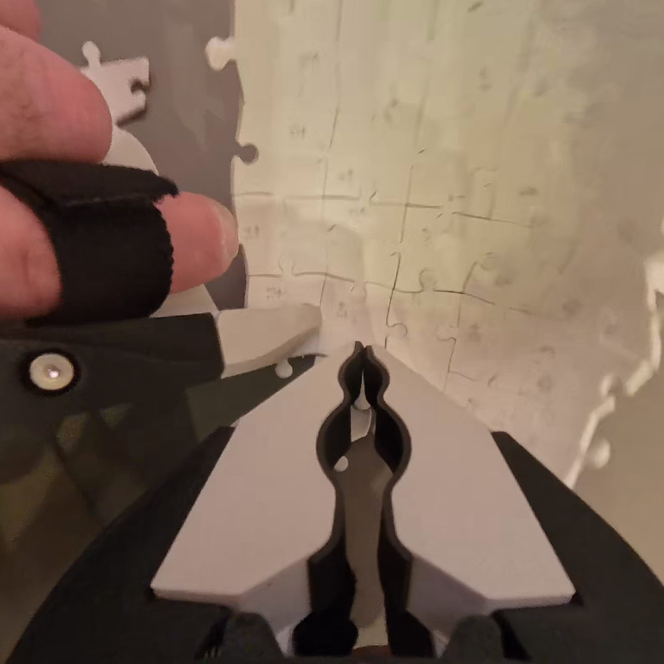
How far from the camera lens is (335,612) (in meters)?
0.15

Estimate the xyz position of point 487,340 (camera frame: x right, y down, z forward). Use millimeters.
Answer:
(48, 3, 133)

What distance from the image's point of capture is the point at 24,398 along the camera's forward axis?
71 mm

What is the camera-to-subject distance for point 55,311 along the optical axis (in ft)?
0.27

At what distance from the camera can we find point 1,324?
0.08m

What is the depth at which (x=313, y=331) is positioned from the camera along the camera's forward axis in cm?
14.4

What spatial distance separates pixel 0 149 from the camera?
80 millimetres

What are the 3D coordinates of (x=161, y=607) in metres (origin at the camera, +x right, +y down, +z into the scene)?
(-0.024, 0.039, 0.059)

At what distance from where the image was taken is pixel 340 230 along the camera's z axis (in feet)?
0.49

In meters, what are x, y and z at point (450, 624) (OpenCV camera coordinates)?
(0.019, 0.046, 0.062)

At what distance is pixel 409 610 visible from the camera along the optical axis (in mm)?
69

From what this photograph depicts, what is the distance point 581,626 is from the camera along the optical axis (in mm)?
53
